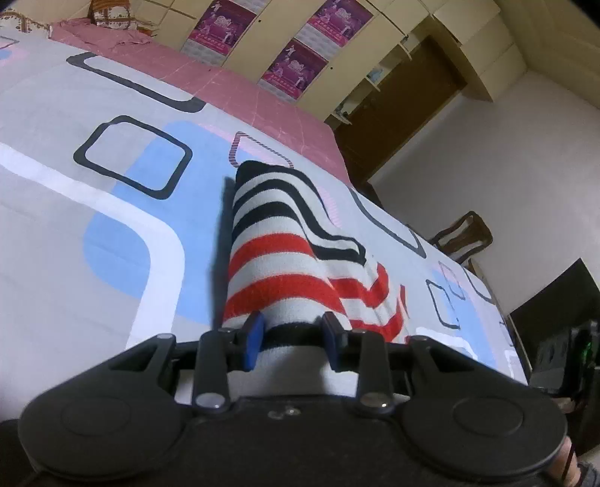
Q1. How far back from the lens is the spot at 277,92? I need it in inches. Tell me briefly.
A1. I'd estimate 82.6 in.

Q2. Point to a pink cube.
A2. I don't see a pink cube.

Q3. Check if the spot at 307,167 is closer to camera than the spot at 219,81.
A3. yes

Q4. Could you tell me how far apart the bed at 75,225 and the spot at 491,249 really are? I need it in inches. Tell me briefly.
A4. Around 97.8 in, point to point.

